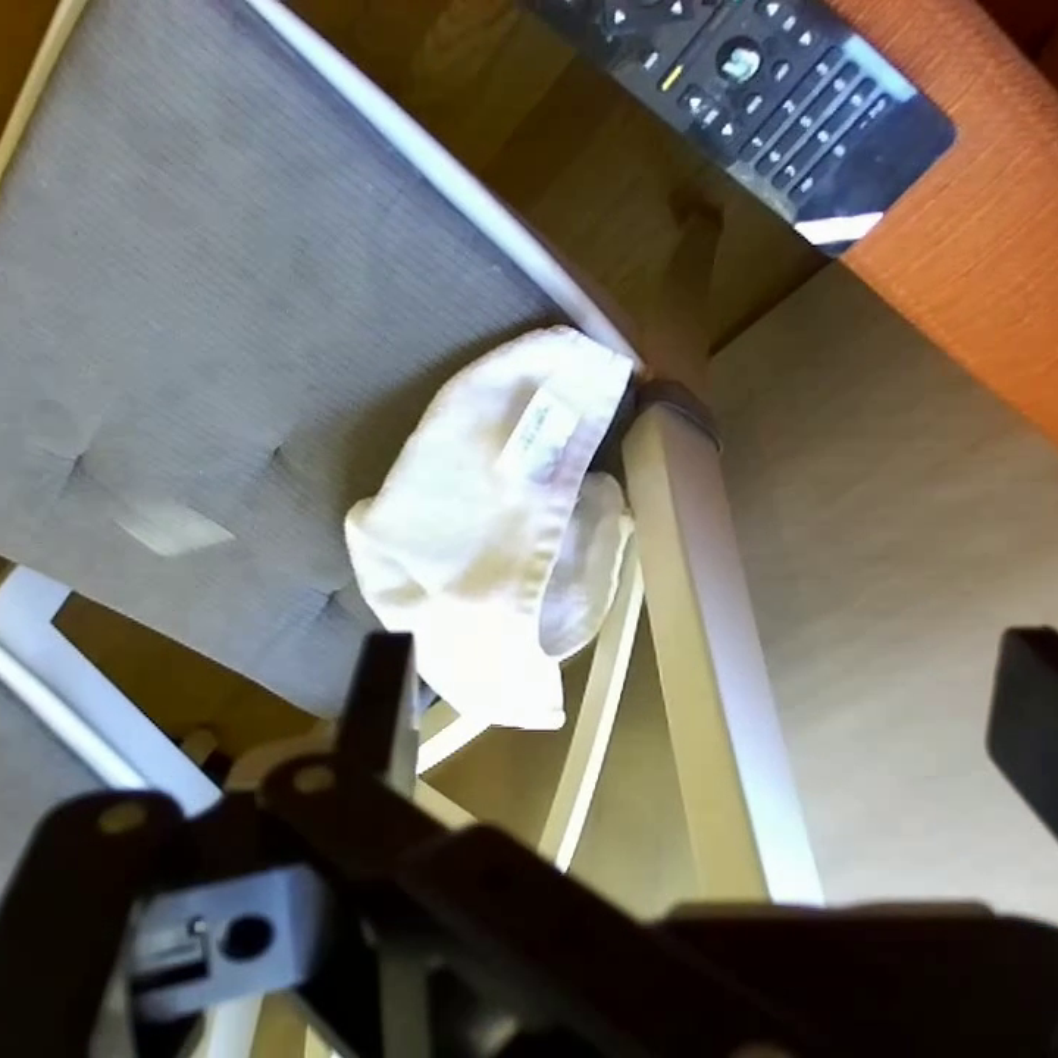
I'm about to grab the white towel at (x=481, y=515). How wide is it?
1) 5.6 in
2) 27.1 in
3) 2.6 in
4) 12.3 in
1)
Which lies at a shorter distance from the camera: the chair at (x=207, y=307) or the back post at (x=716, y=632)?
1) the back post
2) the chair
1)
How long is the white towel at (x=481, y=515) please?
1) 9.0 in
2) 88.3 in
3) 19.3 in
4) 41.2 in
1)
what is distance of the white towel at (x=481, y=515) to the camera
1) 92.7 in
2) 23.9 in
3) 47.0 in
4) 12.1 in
2)
